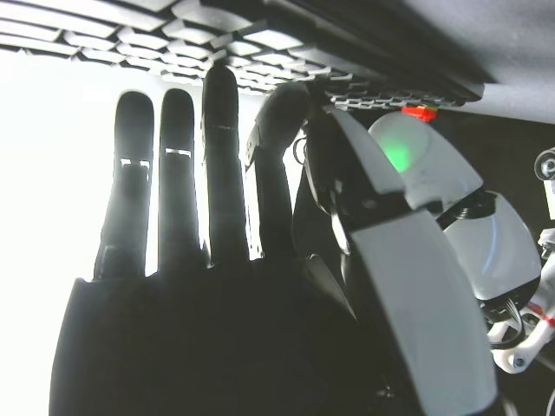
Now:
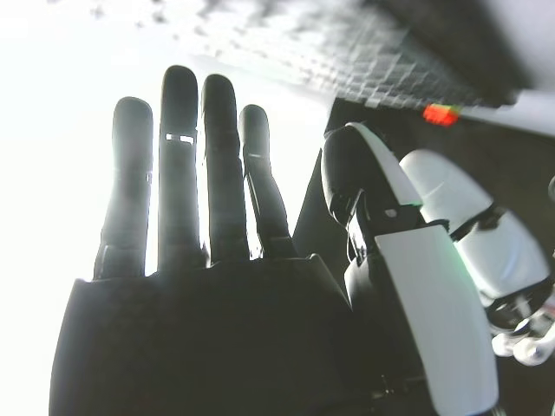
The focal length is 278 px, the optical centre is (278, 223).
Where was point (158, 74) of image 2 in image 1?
hidden
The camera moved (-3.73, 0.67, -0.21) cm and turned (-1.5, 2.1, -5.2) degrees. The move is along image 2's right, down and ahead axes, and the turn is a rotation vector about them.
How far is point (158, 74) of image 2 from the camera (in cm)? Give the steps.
In image 1: hidden, so can't triangulate
Depth ≈ 34.2 cm
